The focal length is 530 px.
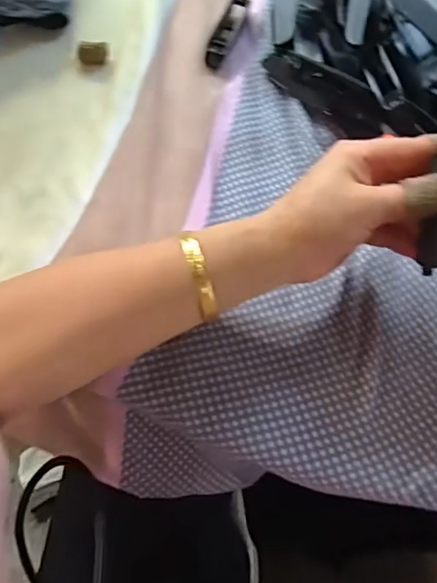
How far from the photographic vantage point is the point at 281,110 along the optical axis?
1.299 ft

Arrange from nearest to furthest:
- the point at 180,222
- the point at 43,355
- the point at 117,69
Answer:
the point at 43,355, the point at 180,222, the point at 117,69

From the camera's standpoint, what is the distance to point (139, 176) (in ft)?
1.235

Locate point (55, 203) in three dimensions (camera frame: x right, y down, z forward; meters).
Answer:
(-0.115, -0.063, 0.376)

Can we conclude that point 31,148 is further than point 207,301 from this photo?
Yes

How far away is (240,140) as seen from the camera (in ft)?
1.279

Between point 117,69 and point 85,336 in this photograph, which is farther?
point 117,69

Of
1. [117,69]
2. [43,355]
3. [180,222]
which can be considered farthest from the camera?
[117,69]

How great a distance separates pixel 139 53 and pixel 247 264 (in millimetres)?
224

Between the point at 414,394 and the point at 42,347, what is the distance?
0.711 feet

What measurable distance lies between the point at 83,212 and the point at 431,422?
0.260 meters

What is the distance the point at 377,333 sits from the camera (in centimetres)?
34.5

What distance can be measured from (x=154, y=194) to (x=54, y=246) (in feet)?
0.251

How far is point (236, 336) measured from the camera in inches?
13.77

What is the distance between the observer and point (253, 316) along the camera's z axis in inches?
13.88

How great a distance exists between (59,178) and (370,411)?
258 mm

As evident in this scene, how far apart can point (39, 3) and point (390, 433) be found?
0.412m

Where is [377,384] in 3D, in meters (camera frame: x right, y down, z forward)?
(0.096, 0.054, 0.337)

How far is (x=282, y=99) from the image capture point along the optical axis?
399 millimetres

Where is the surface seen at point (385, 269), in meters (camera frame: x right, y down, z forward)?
(0.112, -0.017, 0.357)

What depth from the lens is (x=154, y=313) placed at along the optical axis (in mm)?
297

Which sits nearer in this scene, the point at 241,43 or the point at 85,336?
the point at 85,336

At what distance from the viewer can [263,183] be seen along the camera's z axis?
382 millimetres
